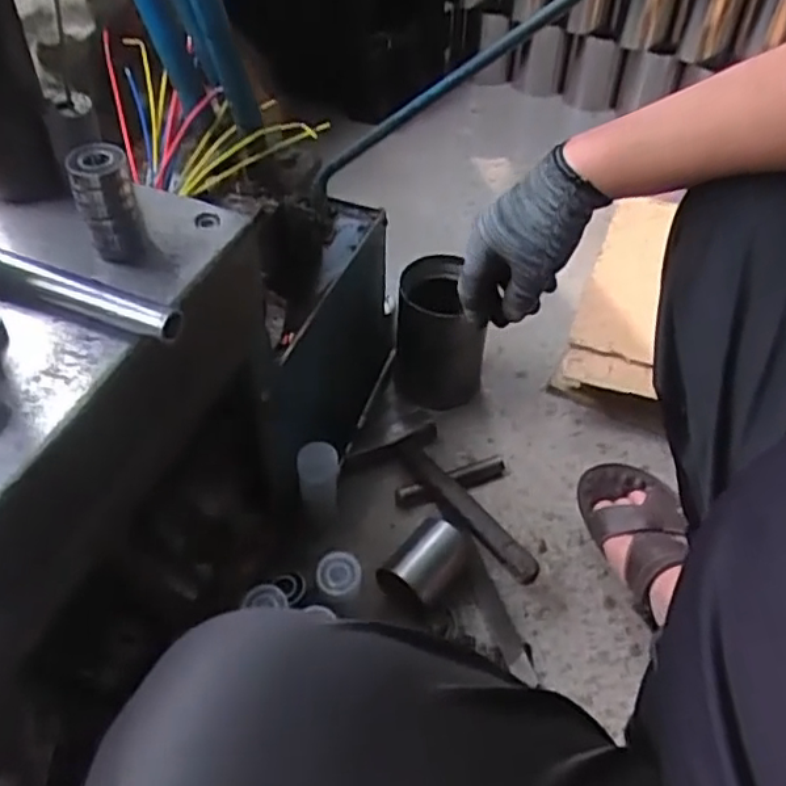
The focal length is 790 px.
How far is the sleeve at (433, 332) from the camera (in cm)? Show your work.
Edges: (445, 254), (435, 410)
True span ≈ 20.7 cm
Span in pixels = √((445 - 435)² + (410 - 254)²) = 156 px
Depth = focal length · true span / span in pixels = 790 · 20.7 / 156 = 104.8 cm
